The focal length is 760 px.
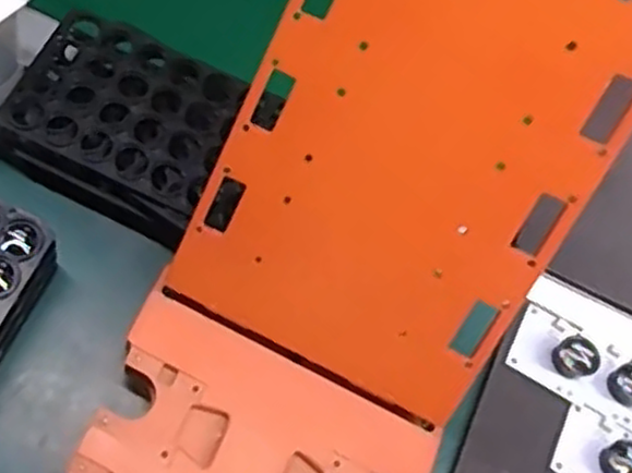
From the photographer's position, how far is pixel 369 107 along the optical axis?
14.51 inches

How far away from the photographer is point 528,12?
1.139ft

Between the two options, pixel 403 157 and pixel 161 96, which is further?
pixel 161 96

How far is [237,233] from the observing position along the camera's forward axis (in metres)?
0.393

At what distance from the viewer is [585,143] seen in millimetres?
363

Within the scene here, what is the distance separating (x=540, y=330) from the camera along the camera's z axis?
1.632 feet

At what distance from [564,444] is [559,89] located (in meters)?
0.218

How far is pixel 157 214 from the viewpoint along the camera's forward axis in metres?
0.444

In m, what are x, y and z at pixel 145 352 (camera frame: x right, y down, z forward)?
(-0.091, 0.061, 0.403)

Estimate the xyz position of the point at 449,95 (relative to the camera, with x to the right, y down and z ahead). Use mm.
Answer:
(60, -66, 364)

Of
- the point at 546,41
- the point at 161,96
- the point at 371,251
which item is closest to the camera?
the point at 546,41

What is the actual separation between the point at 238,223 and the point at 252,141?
0.044 m

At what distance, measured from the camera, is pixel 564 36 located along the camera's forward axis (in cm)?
34.9

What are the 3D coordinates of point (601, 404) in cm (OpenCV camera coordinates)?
(15.9, 9.4, 48.8)

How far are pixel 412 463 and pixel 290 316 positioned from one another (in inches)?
3.77

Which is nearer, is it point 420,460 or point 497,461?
point 420,460

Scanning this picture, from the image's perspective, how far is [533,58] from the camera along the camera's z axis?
1.160 feet

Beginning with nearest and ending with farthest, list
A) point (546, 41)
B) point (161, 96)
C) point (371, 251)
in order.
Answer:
point (546, 41), point (371, 251), point (161, 96)

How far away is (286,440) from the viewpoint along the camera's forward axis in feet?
1.335

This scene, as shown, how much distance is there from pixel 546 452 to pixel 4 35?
1.336ft

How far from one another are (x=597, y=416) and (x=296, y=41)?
0.284 meters

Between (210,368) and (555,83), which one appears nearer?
(555,83)
